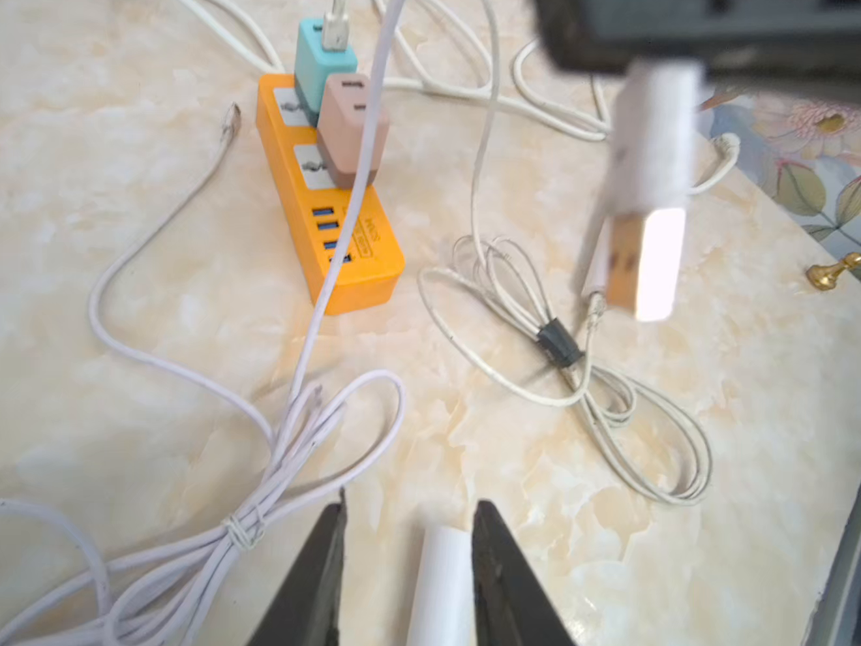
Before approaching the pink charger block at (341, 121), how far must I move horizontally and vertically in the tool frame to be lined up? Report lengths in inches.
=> Go 1.4 inches to the left and 2.1 inches up.
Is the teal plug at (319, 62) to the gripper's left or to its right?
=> left
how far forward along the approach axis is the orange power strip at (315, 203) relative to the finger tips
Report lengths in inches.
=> Roughly 7.0 inches ahead of the tips.
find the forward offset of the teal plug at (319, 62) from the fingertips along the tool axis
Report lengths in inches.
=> 8.2 inches ahead.
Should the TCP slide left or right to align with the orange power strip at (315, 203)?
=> From what I can see, left.
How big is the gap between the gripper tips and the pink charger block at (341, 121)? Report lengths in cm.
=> 19.0 centimeters away.
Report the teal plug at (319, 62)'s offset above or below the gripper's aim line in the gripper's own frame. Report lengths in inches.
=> The TCP, moving up or down in the tool frame to center on the teal plug at (319, 62), needs to go 3.1 inches up.
